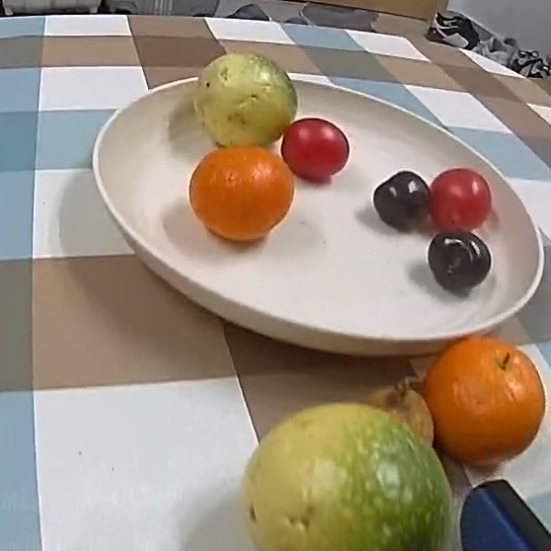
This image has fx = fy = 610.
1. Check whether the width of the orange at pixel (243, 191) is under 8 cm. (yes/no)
Yes
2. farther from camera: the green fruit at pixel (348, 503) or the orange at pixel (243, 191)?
The orange
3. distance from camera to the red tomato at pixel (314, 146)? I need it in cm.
Roughly 27.0 cm
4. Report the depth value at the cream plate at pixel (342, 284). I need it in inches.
Roughly 9.2 in
